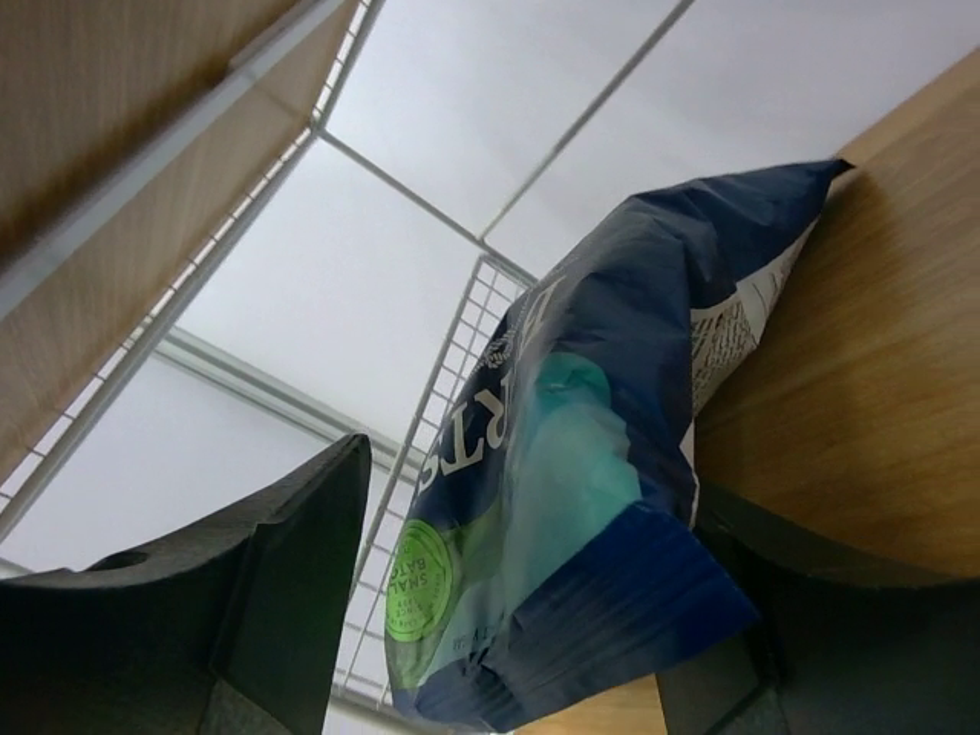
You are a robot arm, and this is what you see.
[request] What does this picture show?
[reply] A dark blue snack-style bag sits between two black gripper fingers, with wood-look surfaces and a wire rack against a white background.
[request] Operator check: the bag seen at (613, 461) left or right of TCP? Reply in plain English.
[reply] I'd say right.
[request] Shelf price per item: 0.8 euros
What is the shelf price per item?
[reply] The shelf price is 0.8 euros per item.
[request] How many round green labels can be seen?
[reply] There is one round green label.
[request] The bag seen at (613, 461) — depth? No need to be exact. Reply in plain English.
[reply] Somewhere near 7 cm.
